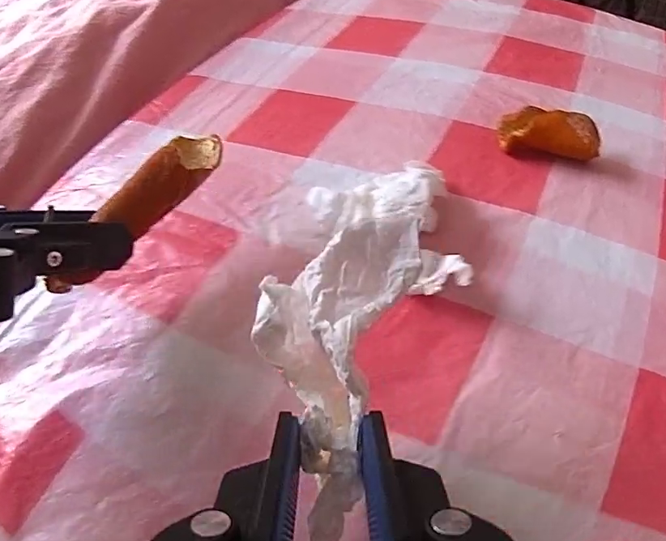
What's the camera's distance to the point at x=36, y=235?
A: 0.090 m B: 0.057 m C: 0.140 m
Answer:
C: 0.140 m
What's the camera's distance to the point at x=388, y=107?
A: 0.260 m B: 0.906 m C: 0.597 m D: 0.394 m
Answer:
A: 0.260 m
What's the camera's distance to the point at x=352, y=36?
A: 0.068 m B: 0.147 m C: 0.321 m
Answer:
C: 0.321 m
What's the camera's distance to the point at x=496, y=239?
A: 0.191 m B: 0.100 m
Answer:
A: 0.191 m
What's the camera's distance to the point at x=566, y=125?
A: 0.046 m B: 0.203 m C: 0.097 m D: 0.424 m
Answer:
B: 0.203 m
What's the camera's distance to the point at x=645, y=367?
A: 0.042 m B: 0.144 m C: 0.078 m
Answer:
B: 0.144 m
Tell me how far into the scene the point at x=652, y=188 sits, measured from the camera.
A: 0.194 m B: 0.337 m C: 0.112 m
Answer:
A: 0.194 m
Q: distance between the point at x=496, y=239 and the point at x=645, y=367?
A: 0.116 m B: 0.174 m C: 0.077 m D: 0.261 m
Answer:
C: 0.077 m
